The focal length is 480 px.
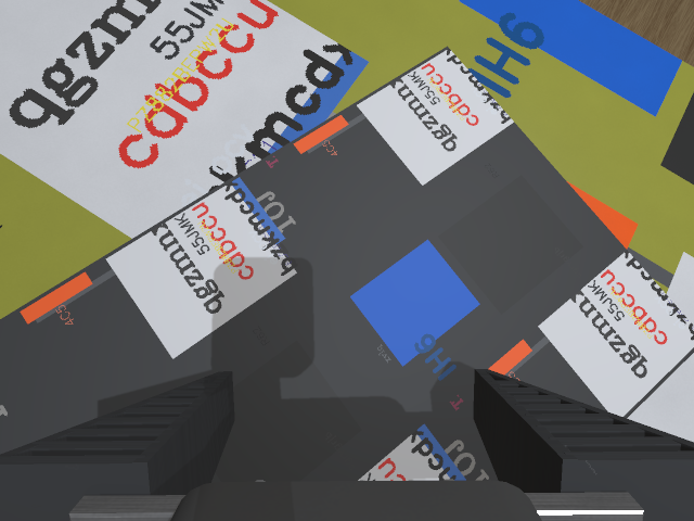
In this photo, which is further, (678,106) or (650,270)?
(678,106)

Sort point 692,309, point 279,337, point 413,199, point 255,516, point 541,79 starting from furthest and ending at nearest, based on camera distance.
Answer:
point 541,79, point 692,309, point 413,199, point 279,337, point 255,516

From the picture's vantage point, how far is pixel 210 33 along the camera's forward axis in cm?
23.5

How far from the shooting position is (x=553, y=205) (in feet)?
0.680

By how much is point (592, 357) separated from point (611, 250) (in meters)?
0.047

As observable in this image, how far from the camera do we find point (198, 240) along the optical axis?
186mm

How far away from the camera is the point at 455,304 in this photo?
0.191 meters

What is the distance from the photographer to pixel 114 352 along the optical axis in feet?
0.565

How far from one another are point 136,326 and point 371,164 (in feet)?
0.365

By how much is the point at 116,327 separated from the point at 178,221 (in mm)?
45

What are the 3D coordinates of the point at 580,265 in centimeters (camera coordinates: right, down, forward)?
(9.7, 0.2, 20.1)

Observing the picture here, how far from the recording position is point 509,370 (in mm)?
186

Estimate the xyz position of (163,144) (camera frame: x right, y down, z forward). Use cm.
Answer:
(-8.2, -5.2, 21.6)

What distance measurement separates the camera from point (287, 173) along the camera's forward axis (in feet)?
0.649

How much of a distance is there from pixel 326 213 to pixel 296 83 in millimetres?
77

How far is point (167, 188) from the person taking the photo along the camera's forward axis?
0.211 meters

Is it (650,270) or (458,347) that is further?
(650,270)
